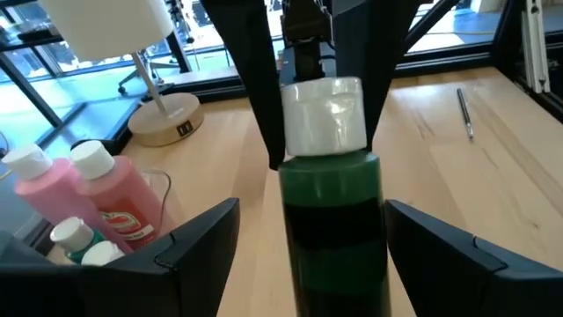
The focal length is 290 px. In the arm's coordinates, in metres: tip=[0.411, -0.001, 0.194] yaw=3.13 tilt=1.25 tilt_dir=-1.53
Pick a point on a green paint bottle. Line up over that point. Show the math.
Green paint bottle: at (331, 175)
Where the gripper would land: (310, 211)
Gap right in the image ≈ 0.008 m
Gap up in the image ≈ -0.012 m (measured parallel to the ground, though from here the point appears above the landing spot)
Image right, in the arm's axes = (cos(yaw), sin(yaw)) = (cos(3.13), sin(3.13)) = (-1.000, 0.012)
Image up, in the arm's axes = (-sin(yaw), cos(yaw)) = (-0.012, -1.000)
Move = gap right × image right + gap up × image up = 0.008 × (-1.000, 0.012) + (-0.012) × (-0.012, -1.000) = (-0.008, 0.012) m
New position = tip + move = (0.411, -0.001) + (-0.008, 0.012) = (0.403, 0.011) m
Distance to move = √((-0.008)² + 0.012²) = 0.014 m
Already lined up (within 0.02 m)? 0.014 < 0.02, so yes
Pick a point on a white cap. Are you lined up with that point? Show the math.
White cap: at (26, 159)
Where the gripper would land: (310, 211)
Gap right in the image ≈ -0.248 m
Gap up in the image ≈ 0.121 m
Image right, in the arm's axes = (cos(yaw), sin(yaw)) = (cos(3.13), sin(3.13)) = (-1.000, 0.012)
Image up, in the arm's axes = (-sin(yaw), cos(yaw)) = (-0.012, -1.000)
Move = gap right × image right + gap up × image up = -0.248 × (-1.000, 0.012) + 0.121 × (-0.012, -1.000) = (0.247, -0.124) m
New position = tip + move = (0.411, -0.001) + (0.247, -0.124) = (0.658, -0.125) m
Distance to move = √(0.247² + (-0.124)²) = 0.276 m
Lined up (within 0.02 m)? 0.276 ≥ 0.02, so no
